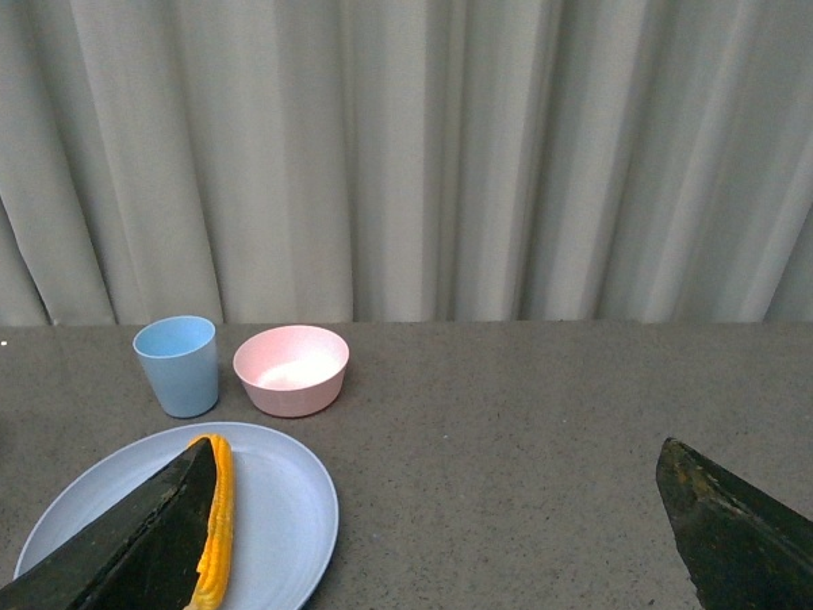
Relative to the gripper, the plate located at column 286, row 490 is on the left.
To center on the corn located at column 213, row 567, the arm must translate left.
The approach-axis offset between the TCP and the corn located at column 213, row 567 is 0.15 m.
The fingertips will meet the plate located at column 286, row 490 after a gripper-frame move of 0.09 m left, 0.27 m down and 0.24 m forward.
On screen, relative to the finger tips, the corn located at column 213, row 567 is lower.
